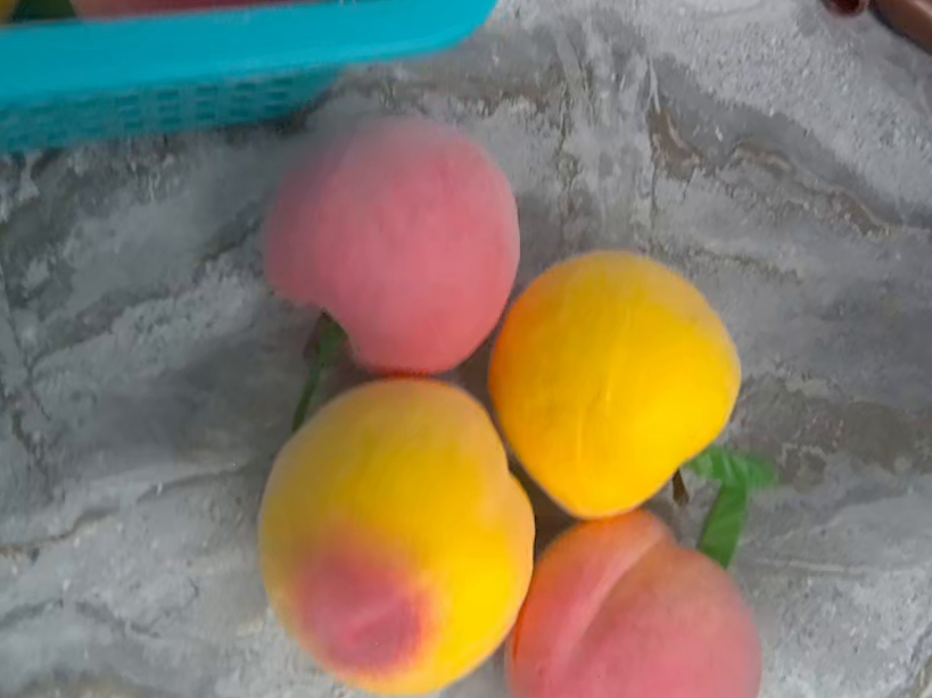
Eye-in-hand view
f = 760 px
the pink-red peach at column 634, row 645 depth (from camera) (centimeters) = 21
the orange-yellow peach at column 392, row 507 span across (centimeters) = 7
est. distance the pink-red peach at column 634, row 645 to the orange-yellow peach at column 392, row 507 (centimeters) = 8
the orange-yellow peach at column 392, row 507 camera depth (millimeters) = 191
